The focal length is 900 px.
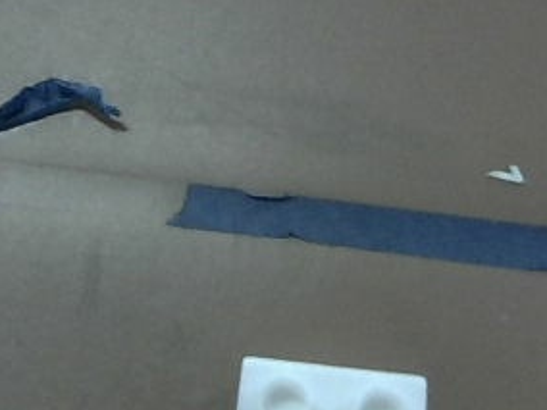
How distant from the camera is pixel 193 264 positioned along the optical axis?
0.183 meters

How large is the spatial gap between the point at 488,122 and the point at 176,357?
3.28 inches

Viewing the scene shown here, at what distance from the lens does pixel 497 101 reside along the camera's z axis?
0.198 metres

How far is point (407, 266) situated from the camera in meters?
0.183

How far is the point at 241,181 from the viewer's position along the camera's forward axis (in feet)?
0.624

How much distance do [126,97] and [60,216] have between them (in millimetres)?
31

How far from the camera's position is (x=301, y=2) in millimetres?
208

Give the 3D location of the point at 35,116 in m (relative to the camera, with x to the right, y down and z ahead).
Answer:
(-0.053, -0.020, 0.197)

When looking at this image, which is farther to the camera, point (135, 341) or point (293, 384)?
point (135, 341)

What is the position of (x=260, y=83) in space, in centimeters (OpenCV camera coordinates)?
(-0.3, -2.7, 20.0)

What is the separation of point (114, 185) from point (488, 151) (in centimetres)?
8.0

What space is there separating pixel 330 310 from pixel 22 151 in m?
0.075

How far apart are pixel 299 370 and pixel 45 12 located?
107 millimetres

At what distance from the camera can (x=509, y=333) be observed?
0.178 m

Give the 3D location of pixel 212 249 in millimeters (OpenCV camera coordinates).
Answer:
(-12, 9, 184)

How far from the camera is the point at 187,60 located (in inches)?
7.96

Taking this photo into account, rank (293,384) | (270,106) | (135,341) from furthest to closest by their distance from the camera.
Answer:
(270,106)
(135,341)
(293,384)

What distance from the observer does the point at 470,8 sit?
0.207 meters

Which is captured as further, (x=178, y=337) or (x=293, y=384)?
(x=178, y=337)

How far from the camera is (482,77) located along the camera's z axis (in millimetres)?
200

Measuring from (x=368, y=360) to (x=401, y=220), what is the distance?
3.0cm

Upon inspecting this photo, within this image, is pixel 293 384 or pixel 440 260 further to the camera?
pixel 440 260

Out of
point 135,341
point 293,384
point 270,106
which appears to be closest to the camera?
point 293,384
